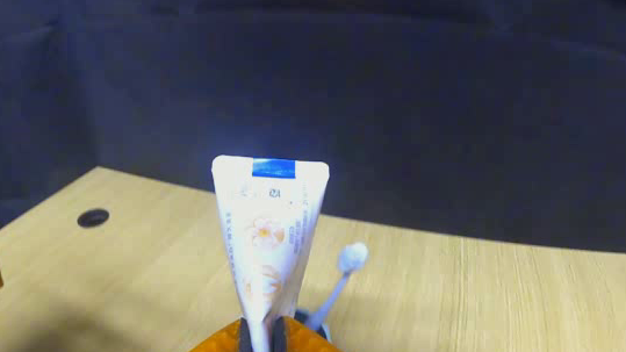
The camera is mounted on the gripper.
How far from the camera would you say the spot at (361, 33) is?
A. 527 mm
B. 347 mm
B
depth from camera for the spot at (411, 332)
A. 191 mm
B. 364 mm
B
Compute the depth of the spot at (79, 119) in camera coordinates.
A. 135 mm
B. 1126 mm
C. 274 mm
D. 555 mm
D
Does the spot at (545, 1) sit beyond the 600 mm mark from the camera?
A. Yes
B. No
B
distance from camera to the spot at (228, 284)?
A. 752 mm
B. 2280 mm
C. 1309 mm
D. 431 mm
D
What's the camera depth reading for the spot at (77, 330)?
A. 335 mm
B. 1913 mm
C. 1071 mm
D. 599 mm
A
From the camera, how far is the spot at (188, 316)?
A. 724 mm
B. 379 mm
B
How far off is the spot at (361, 33) from the spot at (188, 316)?
A. 83 mm
B. 856 mm
C. 393 mm
D. 181 mm
C
